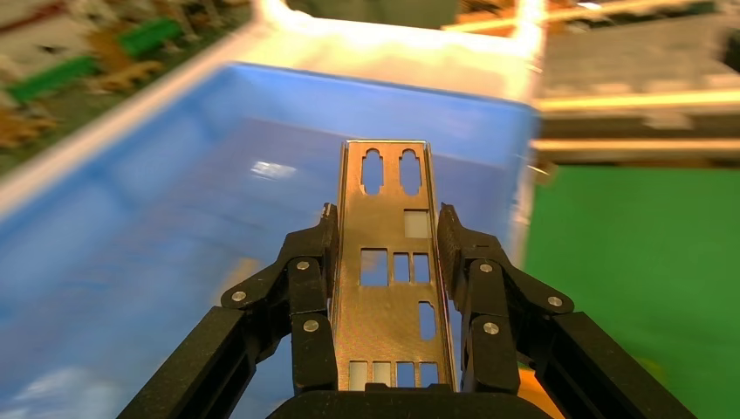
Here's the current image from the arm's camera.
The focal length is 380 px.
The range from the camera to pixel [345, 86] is 16.6 in.
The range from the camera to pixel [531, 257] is 24.8 in.
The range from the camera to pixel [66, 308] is 13.1 in.
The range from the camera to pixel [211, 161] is 18.1 in.
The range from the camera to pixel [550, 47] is 44.3 in.
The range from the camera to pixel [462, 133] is 15.1 in.
